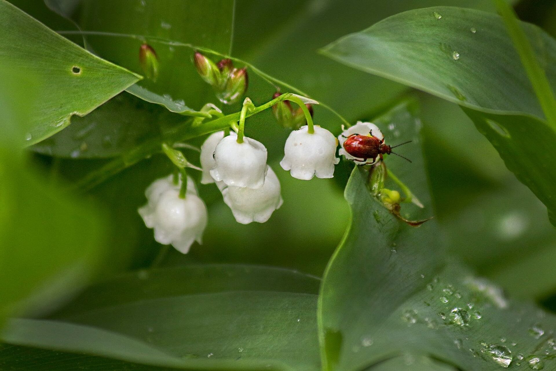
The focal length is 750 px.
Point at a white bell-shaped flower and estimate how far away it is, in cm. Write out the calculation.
Location: (174, 214)
Endpoints: (153, 182), (199, 243)
Apparent size = √((199 − 153)² + (243 − 182)²) = 76 px
Real size ≈ 1.1 cm
Distance from the camera = focal length × real size / apparent size = 750 × 1.1 / 76 = 10.9 cm
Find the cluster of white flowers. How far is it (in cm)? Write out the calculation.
Location: (242, 180)
Endpoints: (145, 222), (375, 125)
Apparent size = √((375 − 145)² + (222 − 125)²) = 250 px
Real size ≈ 3.4 cm
Distance from the camera = focal length × real size / apparent size = 750 × 3.4 / 250 = 10.2 cm
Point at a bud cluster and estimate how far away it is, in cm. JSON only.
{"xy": [222, 78], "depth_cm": 10.4}
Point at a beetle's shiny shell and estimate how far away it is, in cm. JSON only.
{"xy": [362, 146], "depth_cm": 9.9}
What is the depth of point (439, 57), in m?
0.101
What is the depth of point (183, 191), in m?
0.107
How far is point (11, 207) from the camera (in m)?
0.074
